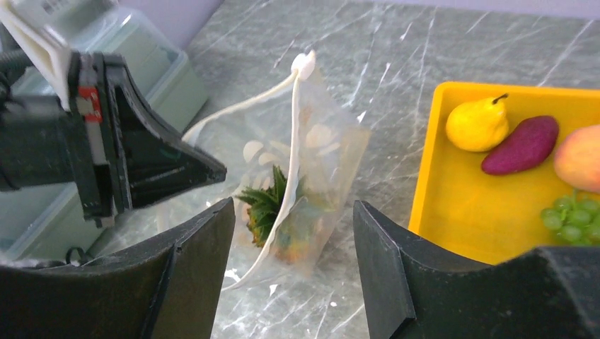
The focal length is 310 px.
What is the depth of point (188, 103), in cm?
59.6
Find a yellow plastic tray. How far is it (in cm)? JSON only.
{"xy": [475, 208], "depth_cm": 40.2}
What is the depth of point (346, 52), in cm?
60.0
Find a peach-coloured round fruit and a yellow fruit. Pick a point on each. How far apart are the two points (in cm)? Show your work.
Peach-coloured round fruit: pixel (578, 152), depth ≈ 34.4 cm
Yellow fruit: pixel (477, 121), depth ≈ 38.7 cm
Gap across the image ≈ 9.9 cm
Depth gap = 38.7 - 34.4 = 4.3 cm
Distance = √(gap across the image² + depth gap²) = √(9.9² + 4.3²) = 10.8 cm
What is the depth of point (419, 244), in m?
0.089
